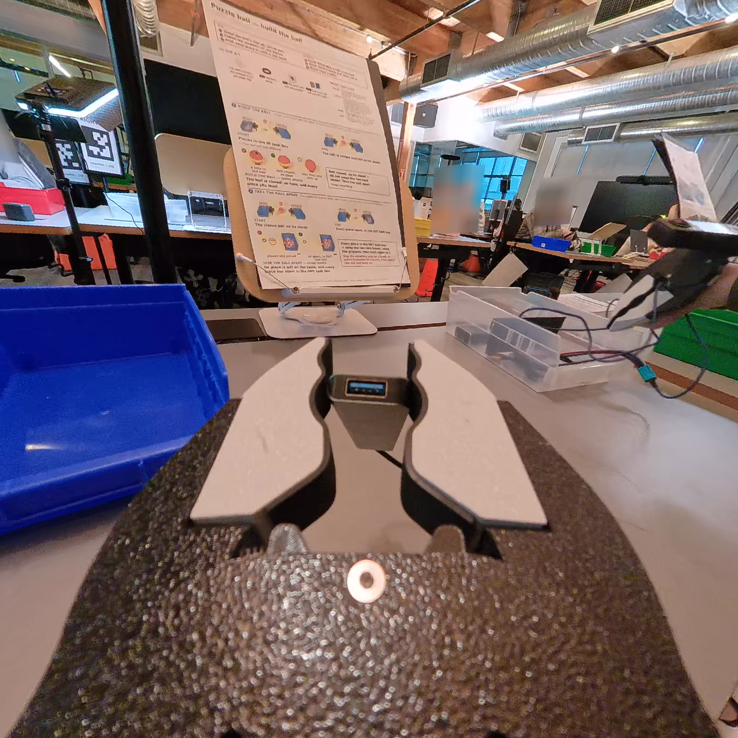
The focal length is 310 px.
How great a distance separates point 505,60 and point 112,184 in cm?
456.7

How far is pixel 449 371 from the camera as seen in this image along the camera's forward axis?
104 millimetres

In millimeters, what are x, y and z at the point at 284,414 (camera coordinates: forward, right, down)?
(87, -24, 13)

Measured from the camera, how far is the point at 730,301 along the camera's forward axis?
0.422 m

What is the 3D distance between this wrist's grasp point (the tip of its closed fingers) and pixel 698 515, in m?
0.410

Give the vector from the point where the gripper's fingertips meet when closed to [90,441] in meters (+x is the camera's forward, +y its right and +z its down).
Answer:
(0.158, -0.271, 0.081)

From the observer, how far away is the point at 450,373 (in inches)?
4.07

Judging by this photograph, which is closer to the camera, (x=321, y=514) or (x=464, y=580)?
(x=464, y=580)

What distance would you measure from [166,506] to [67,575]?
236 mm

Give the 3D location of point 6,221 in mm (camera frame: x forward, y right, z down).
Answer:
(1198, -1402, -572)

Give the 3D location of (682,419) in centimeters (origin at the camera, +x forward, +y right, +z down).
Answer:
(48.6, 49.2, 8.0)

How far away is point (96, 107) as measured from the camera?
3.731 feet

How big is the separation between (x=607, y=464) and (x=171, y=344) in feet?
1.989

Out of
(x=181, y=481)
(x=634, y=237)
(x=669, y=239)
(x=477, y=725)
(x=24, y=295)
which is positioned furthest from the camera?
(x=634, y=237)

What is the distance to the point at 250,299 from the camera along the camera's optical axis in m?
2.220

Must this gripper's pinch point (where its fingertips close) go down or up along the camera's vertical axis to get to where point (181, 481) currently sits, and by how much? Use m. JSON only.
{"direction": "down", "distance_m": 0.035}

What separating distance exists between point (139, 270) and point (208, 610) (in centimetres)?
317.3

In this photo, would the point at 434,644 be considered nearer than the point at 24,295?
Yes

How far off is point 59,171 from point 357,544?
5.528ft

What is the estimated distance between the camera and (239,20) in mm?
474

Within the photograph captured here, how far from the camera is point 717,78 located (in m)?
3.816

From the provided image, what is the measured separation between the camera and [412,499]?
7.4 centimetres

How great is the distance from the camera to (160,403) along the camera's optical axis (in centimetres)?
36.4

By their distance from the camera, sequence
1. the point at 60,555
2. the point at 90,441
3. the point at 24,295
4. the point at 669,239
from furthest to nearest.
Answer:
the point at 669,239
the point at 24,295
the point at 90,441
the point at 60,555

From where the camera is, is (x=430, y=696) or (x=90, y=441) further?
(x=90, y=441)

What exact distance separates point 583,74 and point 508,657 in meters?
7.440

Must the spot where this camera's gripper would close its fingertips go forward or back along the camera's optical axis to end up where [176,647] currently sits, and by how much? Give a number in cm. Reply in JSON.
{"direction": "back", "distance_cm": 10.1}
